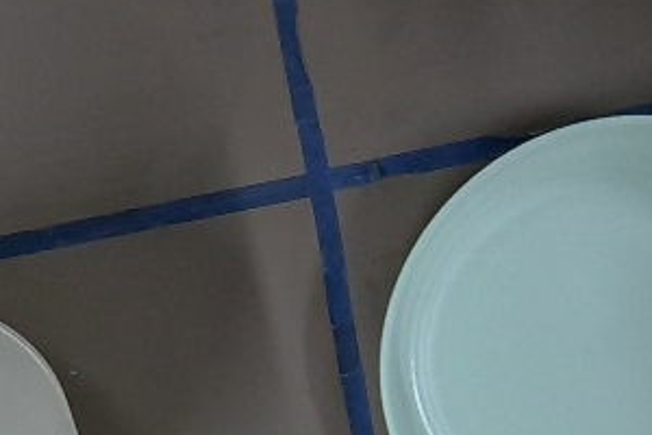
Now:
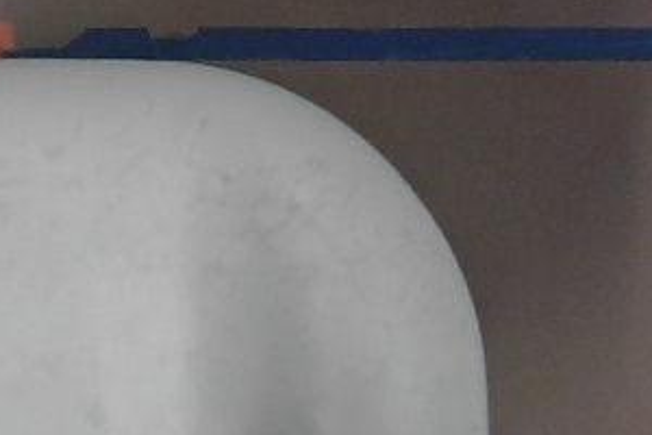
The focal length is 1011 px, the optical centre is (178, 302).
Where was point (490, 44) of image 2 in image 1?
[130, 222]
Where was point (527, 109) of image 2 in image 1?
[169, 262]
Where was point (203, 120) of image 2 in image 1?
out of view
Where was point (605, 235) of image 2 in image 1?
[250, 339]
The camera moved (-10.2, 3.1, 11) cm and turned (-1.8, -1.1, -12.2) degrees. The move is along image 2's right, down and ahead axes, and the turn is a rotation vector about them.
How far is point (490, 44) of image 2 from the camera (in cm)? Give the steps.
Match in image 1: (130, 222)
Lens distortion: small
Corrected for the turn = (130, 222) rotated by (1.8, 1.1, 12.2) degrees = (171, 184)
Shift in x = 171 - 490 = -319 px
Pixels from centre = 171 - 178 = -7 px
Depth = (focal length * move right - pixels from centre * move ahead) / shift = (1011 * (-10.2) - (-7) * 11) / (-319) = (-10312.2 - (-77)) / (-319) = -10235.2 / (-319) = 32.1 cm
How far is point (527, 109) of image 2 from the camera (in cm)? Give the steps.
Match in image 1: (169, 262)
Lens distortion: small
Corrected for the turn = (169, 262) rotated by (1.8, 1.1, 12.2) degrees = (200, 231)
Shift in x = 200 - 527 = -327 px
Pixels from centre = 200 - 178 = 22 px
Depth = (focal length * move right - pixels from centre * move ahead) / shift = (1011 * (-10.2) - 22 * 11) / (-327) = (-10312.2 - 242) / (-327) = -10554.2 / (-327) = 32.3 cm
